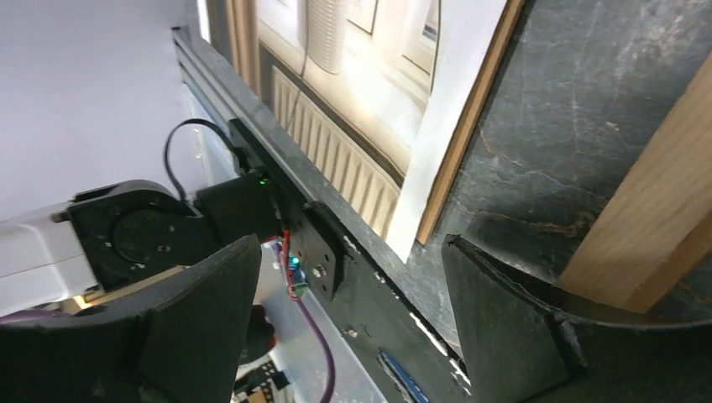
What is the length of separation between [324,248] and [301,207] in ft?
0.13

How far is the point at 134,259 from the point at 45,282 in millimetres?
49

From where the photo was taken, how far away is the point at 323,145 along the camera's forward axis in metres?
0.22

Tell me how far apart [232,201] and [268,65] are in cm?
10.6

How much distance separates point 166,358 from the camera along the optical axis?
2.94 inches

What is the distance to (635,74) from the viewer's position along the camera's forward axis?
0.09m

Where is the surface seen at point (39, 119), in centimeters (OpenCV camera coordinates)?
(-39.8, -10.5, 45.5)

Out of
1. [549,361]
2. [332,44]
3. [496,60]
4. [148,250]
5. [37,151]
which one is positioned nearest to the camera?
[549,361]

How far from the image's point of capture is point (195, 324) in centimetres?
8.8

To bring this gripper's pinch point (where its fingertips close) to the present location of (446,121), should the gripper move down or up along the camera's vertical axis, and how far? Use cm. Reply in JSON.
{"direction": "up", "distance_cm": 4.6}

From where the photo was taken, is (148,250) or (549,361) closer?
(549,361)

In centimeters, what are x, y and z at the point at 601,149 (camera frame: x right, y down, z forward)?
(6.7, -1.4, 9.7)

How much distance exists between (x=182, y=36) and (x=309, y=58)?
328mm

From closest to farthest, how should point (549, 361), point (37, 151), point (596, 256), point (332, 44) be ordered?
point (549, 361) → point (596, 256) → point (332, 44) → point (37, 151)

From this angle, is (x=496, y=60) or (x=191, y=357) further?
(x=496, y=60)

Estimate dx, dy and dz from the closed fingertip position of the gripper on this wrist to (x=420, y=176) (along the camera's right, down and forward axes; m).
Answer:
(0.029, -0.028, 0.003)

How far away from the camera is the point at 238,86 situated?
330mm

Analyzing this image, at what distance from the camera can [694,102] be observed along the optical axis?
0.207 feet

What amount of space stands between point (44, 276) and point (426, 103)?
24.8cm

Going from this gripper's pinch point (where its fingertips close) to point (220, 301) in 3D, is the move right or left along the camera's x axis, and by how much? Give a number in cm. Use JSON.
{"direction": "left", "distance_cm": 3.7}

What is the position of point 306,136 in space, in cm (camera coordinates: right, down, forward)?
(-3.1, -4.3, 23.4)

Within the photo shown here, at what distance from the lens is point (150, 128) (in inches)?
21.31

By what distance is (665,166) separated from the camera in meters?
0.07

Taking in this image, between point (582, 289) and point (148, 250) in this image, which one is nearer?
point (582, 289)

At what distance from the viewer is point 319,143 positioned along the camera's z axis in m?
0.22

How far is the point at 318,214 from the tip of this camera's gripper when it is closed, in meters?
0.12

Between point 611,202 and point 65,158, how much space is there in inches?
24.49
